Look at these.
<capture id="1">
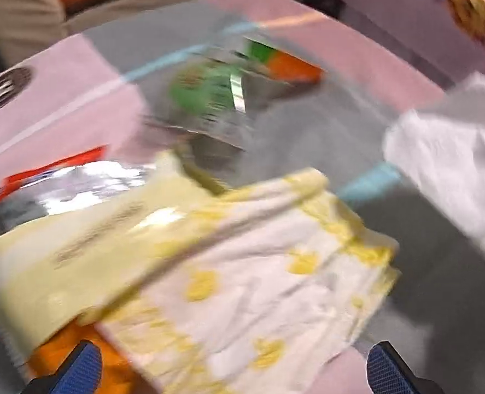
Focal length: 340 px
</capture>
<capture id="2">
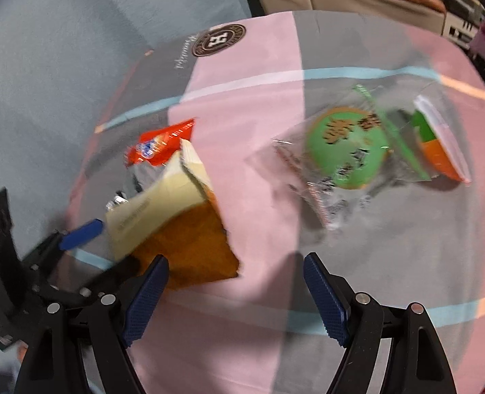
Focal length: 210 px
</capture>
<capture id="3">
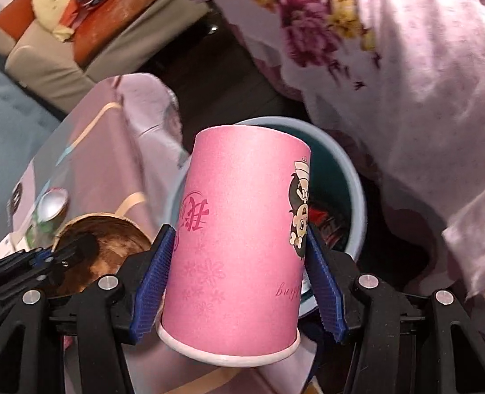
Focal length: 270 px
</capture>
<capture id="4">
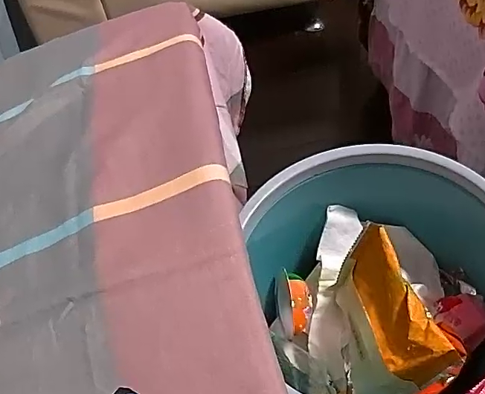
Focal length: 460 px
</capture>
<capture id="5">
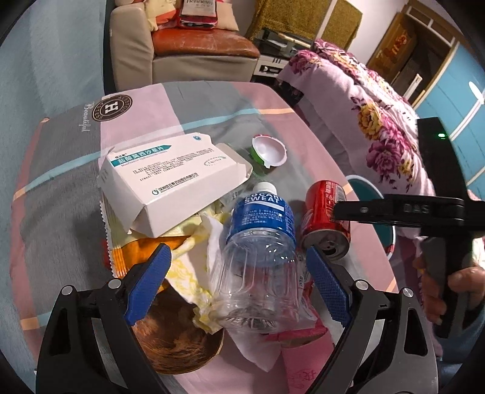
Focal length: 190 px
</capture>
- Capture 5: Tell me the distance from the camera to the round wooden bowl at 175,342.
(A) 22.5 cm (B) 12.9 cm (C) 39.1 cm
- (B) 12.9 cm
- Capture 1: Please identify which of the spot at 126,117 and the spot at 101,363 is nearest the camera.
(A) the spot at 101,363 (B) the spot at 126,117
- (A) the spot at 101,363
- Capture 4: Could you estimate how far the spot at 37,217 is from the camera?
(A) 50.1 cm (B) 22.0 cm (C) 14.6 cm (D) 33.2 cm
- (D) 33.2 cm
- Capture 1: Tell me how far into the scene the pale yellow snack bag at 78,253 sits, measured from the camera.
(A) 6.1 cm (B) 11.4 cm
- (B) 11.4 cm
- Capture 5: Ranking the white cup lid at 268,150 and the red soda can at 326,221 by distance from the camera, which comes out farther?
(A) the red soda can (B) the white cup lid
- (B) the white cup lid
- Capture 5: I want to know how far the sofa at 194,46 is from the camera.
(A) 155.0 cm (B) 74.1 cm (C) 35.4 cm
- (B) 74.1 cm
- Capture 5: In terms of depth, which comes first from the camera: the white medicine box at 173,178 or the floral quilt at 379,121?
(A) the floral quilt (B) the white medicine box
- (B) the white medicine box
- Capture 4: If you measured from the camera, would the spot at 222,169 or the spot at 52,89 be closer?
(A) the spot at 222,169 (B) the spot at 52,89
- (A) the spot at 222,169
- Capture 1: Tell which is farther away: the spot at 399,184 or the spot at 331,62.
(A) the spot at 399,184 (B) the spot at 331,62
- (B) the spot at 331,62
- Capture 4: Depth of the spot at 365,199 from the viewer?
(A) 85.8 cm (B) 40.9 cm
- (B) 40.9 cm
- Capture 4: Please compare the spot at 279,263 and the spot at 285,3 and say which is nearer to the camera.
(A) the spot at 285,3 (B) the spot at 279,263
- (B) the spot at 279,263
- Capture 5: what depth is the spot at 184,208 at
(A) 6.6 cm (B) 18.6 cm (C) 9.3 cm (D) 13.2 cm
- (D) 13.2 cm
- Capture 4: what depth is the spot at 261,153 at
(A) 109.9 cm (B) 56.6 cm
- (A) 109.9 cm
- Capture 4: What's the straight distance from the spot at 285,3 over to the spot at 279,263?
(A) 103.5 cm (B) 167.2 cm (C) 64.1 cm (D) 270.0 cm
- (A) 103.5 cm
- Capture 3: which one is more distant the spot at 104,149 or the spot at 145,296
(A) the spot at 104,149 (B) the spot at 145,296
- (A) the spot at 104,149
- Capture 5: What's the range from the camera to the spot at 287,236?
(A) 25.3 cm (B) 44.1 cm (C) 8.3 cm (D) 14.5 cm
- (D) 14.5 cm
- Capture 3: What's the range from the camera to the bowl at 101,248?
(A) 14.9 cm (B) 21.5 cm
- (B) 21.5 cm
